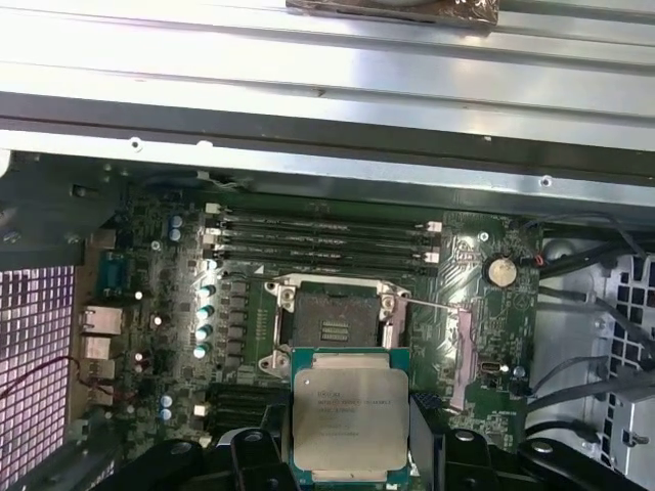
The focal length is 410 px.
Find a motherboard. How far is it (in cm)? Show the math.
Position in the image: (223, 280)
Edges: (121, 323), (532, 332)
Size in the image = sqrt((532 - 121)**2 + (332 - 323)**2) = 411 px
Real size ~ 28.6 cm
Distance from the camera = focal length * real size / size in the image = 410 * 28.6 / 411 = 28.5 cm
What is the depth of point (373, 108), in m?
0.31
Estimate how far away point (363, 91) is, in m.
0.31
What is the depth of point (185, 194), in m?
0.28
